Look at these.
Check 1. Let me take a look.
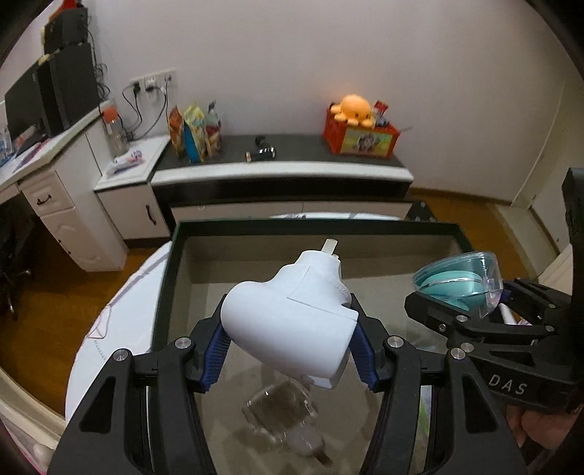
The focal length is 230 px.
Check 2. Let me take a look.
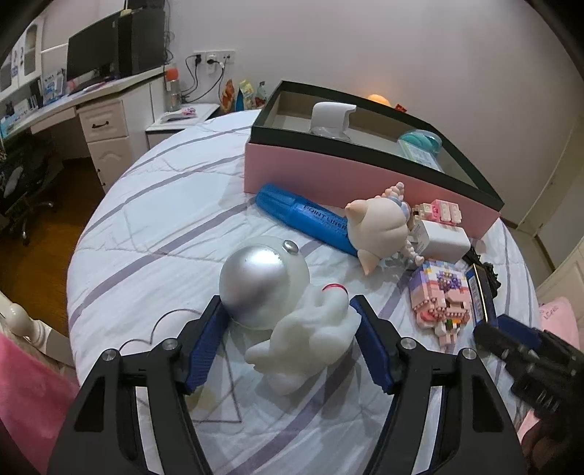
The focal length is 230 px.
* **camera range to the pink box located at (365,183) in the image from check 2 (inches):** 6.5
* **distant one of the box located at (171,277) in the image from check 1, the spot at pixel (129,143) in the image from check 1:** spot at pixel (129,143) in the image from check 1
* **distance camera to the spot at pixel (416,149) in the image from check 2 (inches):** 9.4
